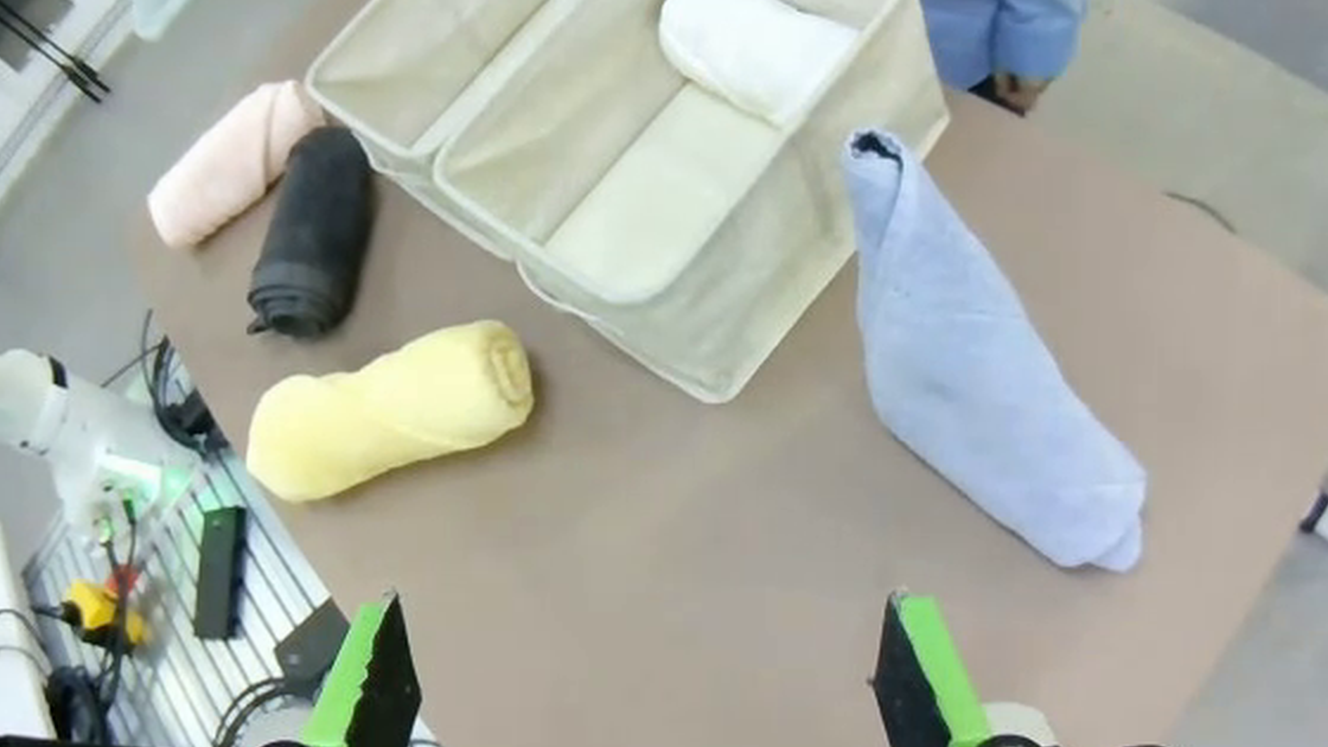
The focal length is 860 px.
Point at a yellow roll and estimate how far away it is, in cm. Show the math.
Position in the image: (444, 394)
Endpoints: (371, 364), (403, 463)
Size in pixels = √((403 - 371)² + (463 - 364)²) = 104 px
Actual size ≈ 7.5 cm
Distance = focal length · actual size / size in pixels = 860 · 7.5 / 104 = 62.0 cm
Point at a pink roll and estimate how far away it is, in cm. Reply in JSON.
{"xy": [238, 157], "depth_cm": 81.8}
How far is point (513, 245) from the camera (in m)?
0.508
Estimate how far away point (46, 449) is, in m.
0.847
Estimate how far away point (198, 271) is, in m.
0.869
